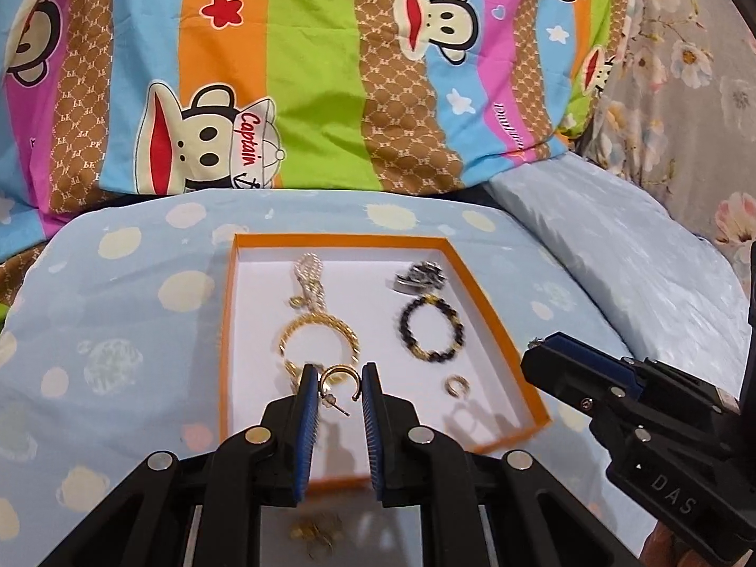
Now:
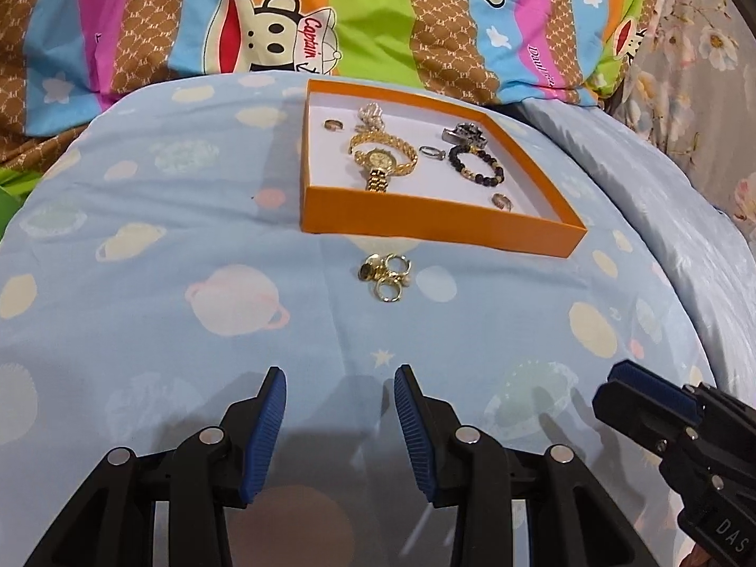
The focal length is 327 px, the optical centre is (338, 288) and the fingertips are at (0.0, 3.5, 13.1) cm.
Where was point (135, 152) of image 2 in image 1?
[65, 353]
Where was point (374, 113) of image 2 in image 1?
[311, 275]
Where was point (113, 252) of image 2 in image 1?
[70, 498]
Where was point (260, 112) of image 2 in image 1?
[186, 281]
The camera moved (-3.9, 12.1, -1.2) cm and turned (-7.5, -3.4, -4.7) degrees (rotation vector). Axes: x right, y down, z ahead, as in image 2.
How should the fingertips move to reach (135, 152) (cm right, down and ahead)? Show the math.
Same point in image 1: (65, 353)
Lens distortion: too large to triangulate
Estimated depth: about 21.5 cm
Right of the camera: about -16.9 cm
Down from the camera: about -11.3 cm
Offset = (right, down, depth) - fingertips = (-16.9, -11.3, 21.5) - (0.0, 3.5, 13.1) = (-16.9, -14.8, 8.4) cm
Between the fingers? no
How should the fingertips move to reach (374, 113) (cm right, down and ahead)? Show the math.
Same point in image 1: (311, 275)
Lens distortion: too large to triangulate
Estimated depth: about 28.5 cm
Right of the camera: about 3.5 cm
Down from the camera: about -17.1 cm
Offset = (right, down, depth) - fingertips = (3.5, -17.1, 28.5) - (0.0, 3.5, 13.1) = (3.5, -20.6, 15.4) cm
Between the fingers? no
